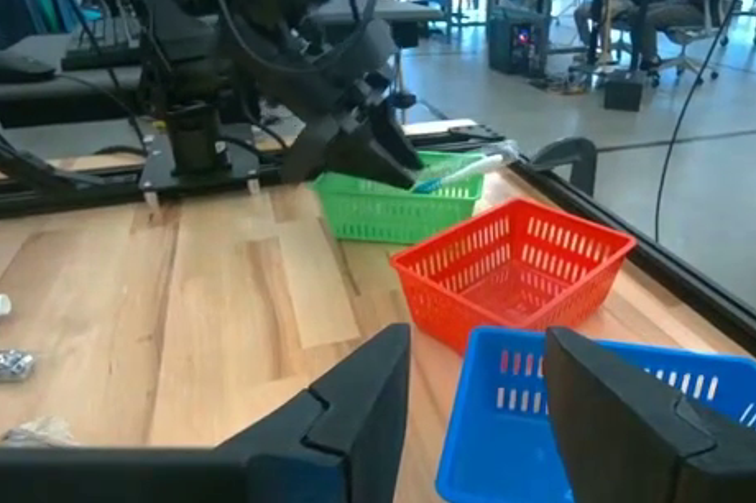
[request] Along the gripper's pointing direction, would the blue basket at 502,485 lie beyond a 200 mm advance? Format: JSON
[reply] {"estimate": false}
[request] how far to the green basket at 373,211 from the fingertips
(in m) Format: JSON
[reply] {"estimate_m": 0.38}
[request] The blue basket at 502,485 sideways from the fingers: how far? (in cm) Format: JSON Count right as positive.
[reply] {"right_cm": 2}
